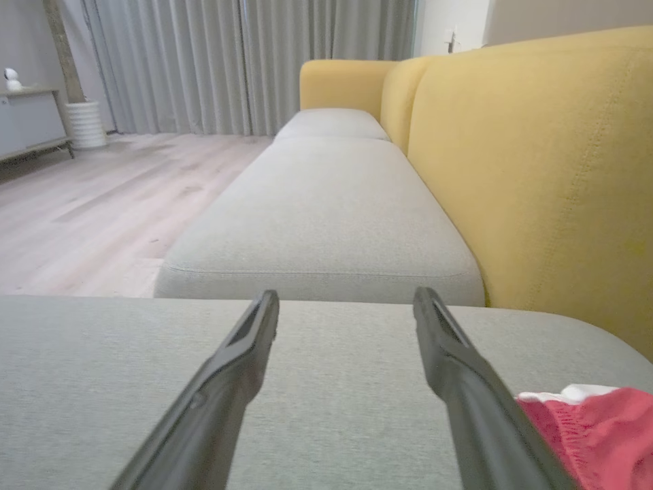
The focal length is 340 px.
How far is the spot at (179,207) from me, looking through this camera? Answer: Along the camera's viewing axis, the spot at (179,207) is 169.7 centimetres out.
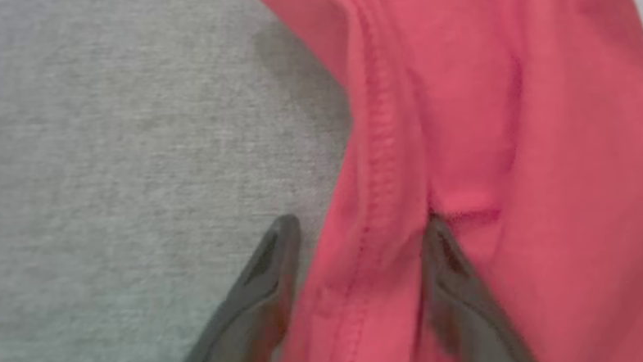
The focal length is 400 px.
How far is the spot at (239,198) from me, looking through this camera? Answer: Along the camera's viewing axis, the spot at (239,198) is 10.5 centimetres out.
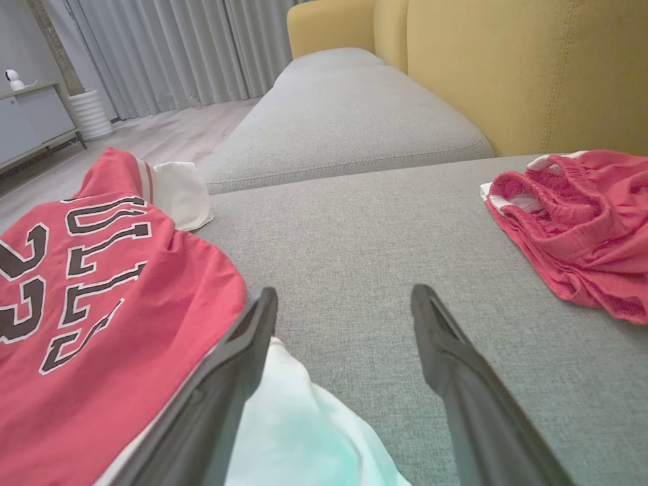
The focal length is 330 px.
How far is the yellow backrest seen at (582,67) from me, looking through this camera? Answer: Along the camera's viewing axis, the yellow backrest seen at (582,67) is 43.5 centimetres out.
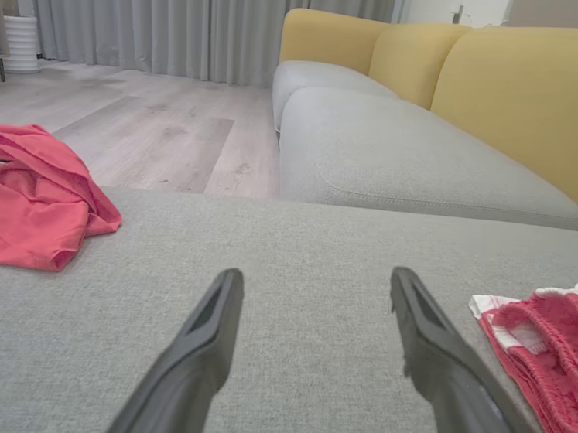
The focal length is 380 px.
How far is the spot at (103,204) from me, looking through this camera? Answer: Along the camera's viewing axis, the spot at (103,204) is 34.6 centimetres out.
